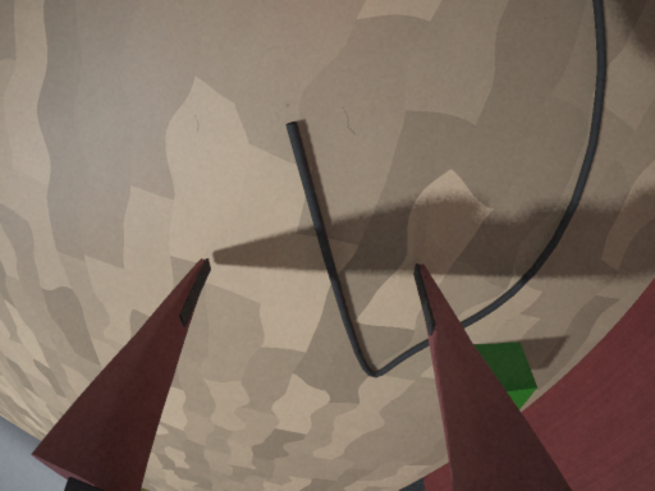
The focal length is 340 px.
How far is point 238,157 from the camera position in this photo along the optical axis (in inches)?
5.06

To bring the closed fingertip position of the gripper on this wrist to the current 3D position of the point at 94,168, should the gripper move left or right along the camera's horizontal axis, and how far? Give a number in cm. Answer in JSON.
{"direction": "left", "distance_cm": 10.3}

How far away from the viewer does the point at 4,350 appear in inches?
10.53

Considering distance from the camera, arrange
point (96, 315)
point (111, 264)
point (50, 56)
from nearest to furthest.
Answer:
1. point (50, 56)
2. point (111, 264)
3. point (96, 315)

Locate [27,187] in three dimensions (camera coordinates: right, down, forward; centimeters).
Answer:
(-17.2, -3.3, 13.9)

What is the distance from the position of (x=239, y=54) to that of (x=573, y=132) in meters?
0.136

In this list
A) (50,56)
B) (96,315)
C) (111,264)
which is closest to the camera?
(50,56)

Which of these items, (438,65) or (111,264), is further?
(111,264)

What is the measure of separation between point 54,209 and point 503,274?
244mm

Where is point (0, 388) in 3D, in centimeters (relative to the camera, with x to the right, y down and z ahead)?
(-59.4, 25.9, 37.1)

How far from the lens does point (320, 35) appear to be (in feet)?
0.330

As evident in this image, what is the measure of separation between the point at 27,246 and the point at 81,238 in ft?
0.202

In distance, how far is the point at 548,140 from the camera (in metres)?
0.114

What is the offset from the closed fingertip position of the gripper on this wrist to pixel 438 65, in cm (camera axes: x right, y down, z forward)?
(4.7, -7.3, -5.1)

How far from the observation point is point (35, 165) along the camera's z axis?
0.430 feet

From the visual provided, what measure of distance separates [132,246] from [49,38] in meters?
0.114

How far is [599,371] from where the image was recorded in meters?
0.436

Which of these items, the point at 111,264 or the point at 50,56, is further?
the point at 111,264

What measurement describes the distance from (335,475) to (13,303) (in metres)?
0.388

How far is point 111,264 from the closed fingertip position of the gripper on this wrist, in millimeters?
115

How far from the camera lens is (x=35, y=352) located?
248 mm

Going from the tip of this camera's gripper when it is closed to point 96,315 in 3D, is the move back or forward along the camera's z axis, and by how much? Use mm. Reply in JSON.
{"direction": "forward", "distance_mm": 40}

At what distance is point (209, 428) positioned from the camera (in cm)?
28.2

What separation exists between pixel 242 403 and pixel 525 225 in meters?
0.231

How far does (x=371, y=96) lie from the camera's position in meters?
0.112

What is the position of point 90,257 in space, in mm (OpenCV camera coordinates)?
(-139, 7, 165)
